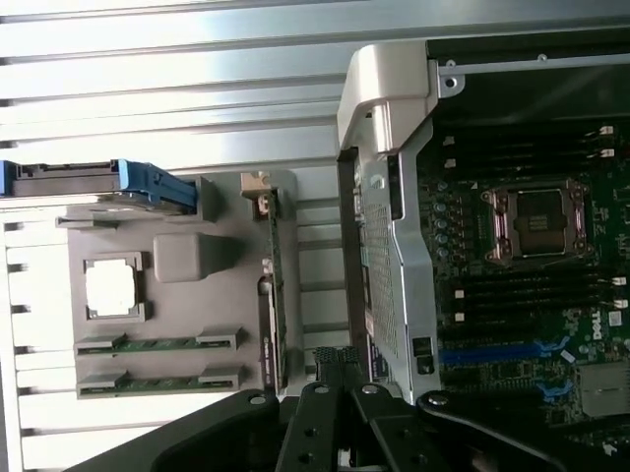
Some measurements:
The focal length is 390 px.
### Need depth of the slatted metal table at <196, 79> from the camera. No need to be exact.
0.37 m

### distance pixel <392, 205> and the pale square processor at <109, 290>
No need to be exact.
0.27 m

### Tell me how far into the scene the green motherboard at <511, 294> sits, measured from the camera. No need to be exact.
0.35 m

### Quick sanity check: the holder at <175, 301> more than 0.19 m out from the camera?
yes

